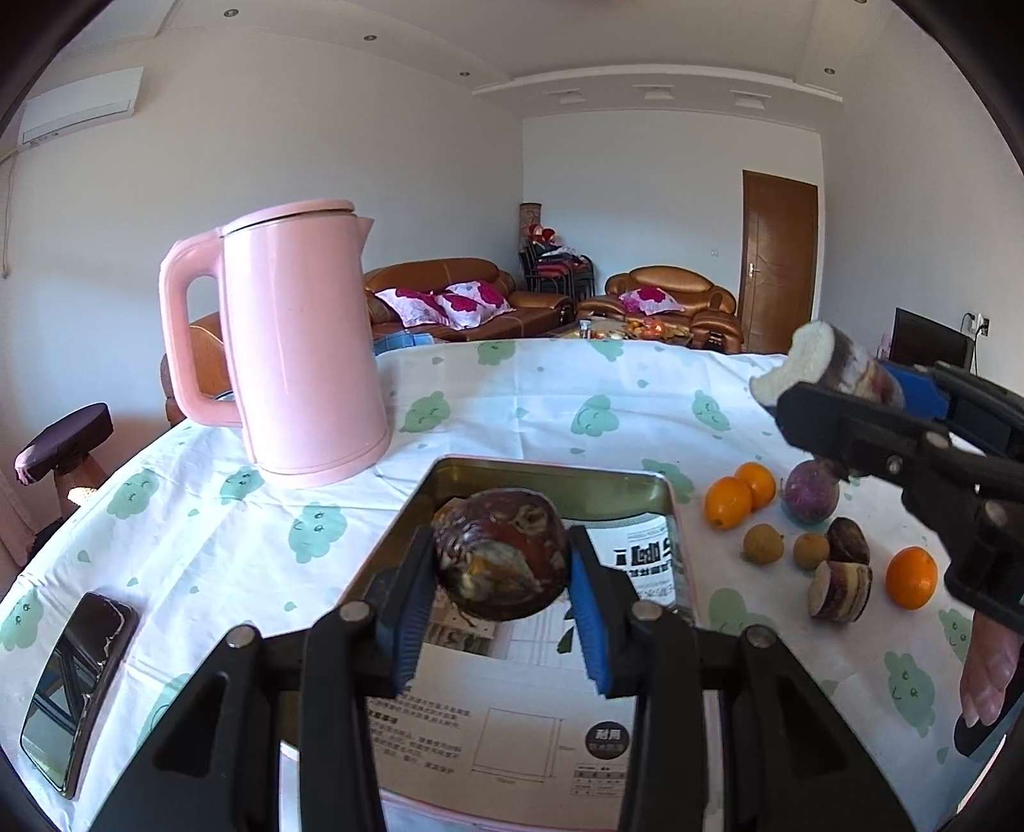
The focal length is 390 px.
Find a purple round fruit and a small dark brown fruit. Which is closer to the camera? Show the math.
Purple round fruit: at (812, 486), depth ≈ 22.1 cm
Small dark brown fruit: at (503, 544), depth ≈ 9.8 cm
Comparison: 9.8 < 22.1
Closer: small dark brown fruit
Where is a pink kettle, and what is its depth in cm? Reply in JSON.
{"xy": [307, 408], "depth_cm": 28.6}
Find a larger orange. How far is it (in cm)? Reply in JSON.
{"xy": [727, 501], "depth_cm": 23.3}
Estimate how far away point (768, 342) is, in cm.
346.3
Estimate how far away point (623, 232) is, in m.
3.779
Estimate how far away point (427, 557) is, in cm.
10.2
